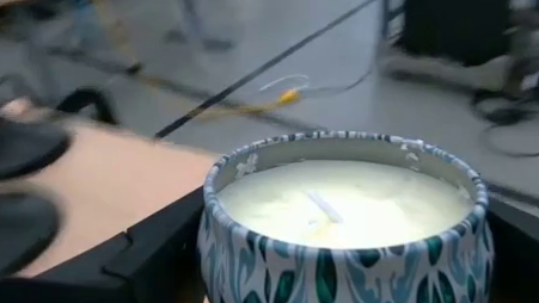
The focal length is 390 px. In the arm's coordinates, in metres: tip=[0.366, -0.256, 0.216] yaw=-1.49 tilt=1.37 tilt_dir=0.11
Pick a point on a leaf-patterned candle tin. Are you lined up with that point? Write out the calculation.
Leaf-patterned candle tin: pixel (343, 255)
Spot straight below the gripper: (328, 197)
Error right in the picture ≈ 0.001 m
Error up in the picture ≈ -0.039 m
Picture right, in the arm's axes = (cos(yaw), sin(yaw)) = (cos(-1.49), sin(-1.49)) = (0.081, -0.997)
Picture up, in the arm's axes = (-sin(yaw), cos(yaw)) = (0.997, 0.081)
Move = error right × picture right + error up × picture up = 0.001 × (0.081, -0.997) + (-0.039) × (0.997, 0.081) = (-0.039, -0.004) m
Target = tip + move = (0.366, -0.256) + (-0.039, -0.004) = (0.327, -0.260) m
Length of the move = √((-0.039)² + (-0.004)²) = 0.039 m
Lined up (within 0.02 m)? 0.039 ≥ 0.02, so no
